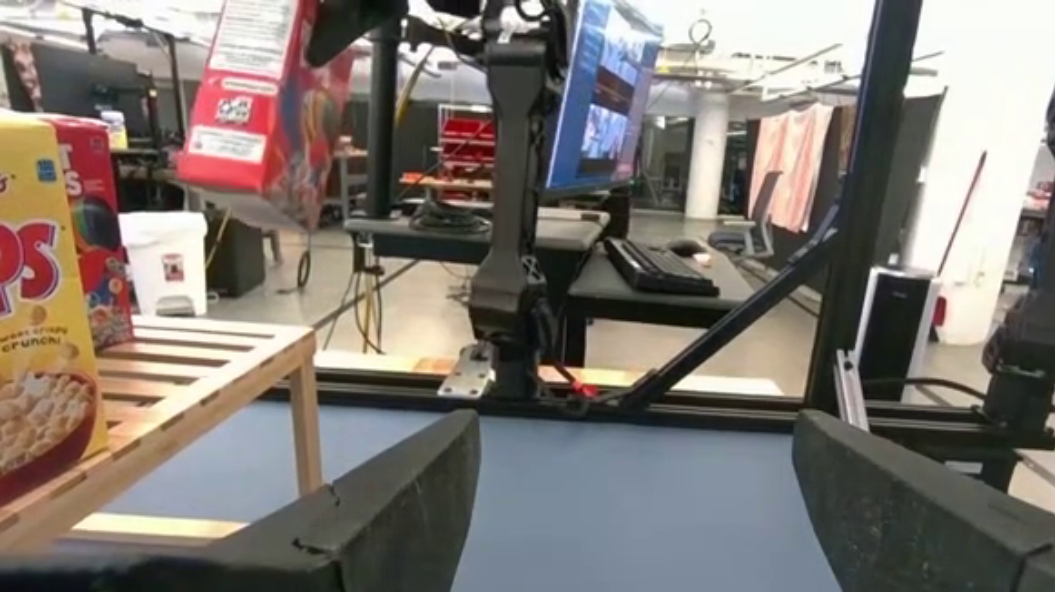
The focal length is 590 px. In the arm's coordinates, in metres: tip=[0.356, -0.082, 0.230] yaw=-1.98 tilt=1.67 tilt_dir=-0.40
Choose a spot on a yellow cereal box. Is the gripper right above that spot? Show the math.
Yellow cereal box: pixel (49, 398)
Going straight down, the gripper lands: below the image
Gap right in the image ~ -0.194 m
Gap up in the image ~ 0.089 m
Image right, in the arm's axes = (cos(yaw), sin(yaw)) = (cos(-1.98), sin(-1.98)) = (-0.398, -0.917)
Image up, in the arm's axes = (-sin(yaw), cos(yaw)) = (0.917, -0.398)
Move = gap right * image right + gap up * image up = -0.194 * (-0.398, -0.917) + 0.089 * (0.917, -0.398) = (0.159, 0.142) m
Target = tip + move = (0.356, -0.082) + (0.159, 0.142) = (0.515, 0.060) m
Distance to move = sqrt(0.159**2 + 0.142**2) = 0.213 m
Lined up (within 0.02 m)? 0.213 >= 0.02, so no
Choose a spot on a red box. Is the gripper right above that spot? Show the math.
Red box: pixel (82, 135)
Going straight down, the gripper lands: below the image
Gap right in the image ~ -0.273 m
Gap up in the image ~ 0.208 m
Image right, in the arm's axes = (cos(yaw), sin(yaw)) = (cos(-1.98), sin(-1.98)) = (-0.398, -0.917)
Image up, in the arm's axes = (-sin(yaw), cos(yaw)) = (0.917, -0.398)
Move = gap right * image right + gap up * image up = -0.273 * (-0.398, -0.917) + 0.208 * (0.917, -0.398) = (0.299, 0.168) m
Target = tip + move = (0.356, -0.082) + (0.299, 0.168) = (0.655, 0.086) m
Distance to move = sqrt(0.299**2 + 0.168**2) = 0.343 m
Lined up (within 0.02 m)? 0.343 >= 0.02, so no
